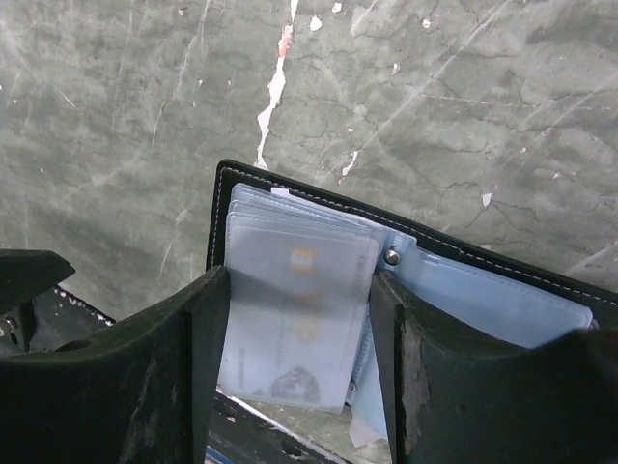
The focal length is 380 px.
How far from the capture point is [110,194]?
0.193 m

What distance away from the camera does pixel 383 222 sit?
0.141m

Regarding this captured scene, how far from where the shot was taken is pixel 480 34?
0.109 metres

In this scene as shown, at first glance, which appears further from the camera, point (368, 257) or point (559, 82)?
point (368, 257)

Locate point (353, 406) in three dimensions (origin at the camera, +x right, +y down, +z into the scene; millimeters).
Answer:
(17, 80, 171)

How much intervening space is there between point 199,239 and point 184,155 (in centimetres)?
4.1

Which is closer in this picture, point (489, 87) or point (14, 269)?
point (489, 87)

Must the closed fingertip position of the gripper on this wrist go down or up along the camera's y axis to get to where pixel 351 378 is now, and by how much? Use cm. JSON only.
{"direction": "down", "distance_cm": 4.8}

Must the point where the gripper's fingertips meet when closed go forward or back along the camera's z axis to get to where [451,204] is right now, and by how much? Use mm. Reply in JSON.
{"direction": "back", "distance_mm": 18}

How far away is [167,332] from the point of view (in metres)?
0.086

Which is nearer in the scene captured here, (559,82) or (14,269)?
(559,82)

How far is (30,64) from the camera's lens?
17.9cm

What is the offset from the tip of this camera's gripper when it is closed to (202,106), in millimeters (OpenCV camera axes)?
(-43, -66, 4)

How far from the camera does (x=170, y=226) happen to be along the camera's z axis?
0.612 feet

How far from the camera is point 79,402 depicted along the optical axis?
0.174 ft

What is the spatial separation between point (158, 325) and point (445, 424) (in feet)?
0.212

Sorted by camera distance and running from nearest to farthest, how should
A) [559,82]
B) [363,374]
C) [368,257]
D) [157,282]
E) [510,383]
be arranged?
[510,383]
[559,82]
[368,257]
[363,374]
[157,282]

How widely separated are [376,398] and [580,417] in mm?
136

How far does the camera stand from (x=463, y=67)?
0.114 meters

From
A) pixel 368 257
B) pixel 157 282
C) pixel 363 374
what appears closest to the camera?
pixel 368 257

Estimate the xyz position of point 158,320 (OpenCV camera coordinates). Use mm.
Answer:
(-38, 22, 92)

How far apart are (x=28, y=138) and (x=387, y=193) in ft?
0.634

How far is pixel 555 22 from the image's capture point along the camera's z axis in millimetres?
102

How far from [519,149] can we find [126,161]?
0.547 feet

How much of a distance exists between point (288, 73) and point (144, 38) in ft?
0.212

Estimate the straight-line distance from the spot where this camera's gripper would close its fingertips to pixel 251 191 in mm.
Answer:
39

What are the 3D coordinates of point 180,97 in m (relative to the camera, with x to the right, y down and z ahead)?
(-0.056, -0.054, 0.155)
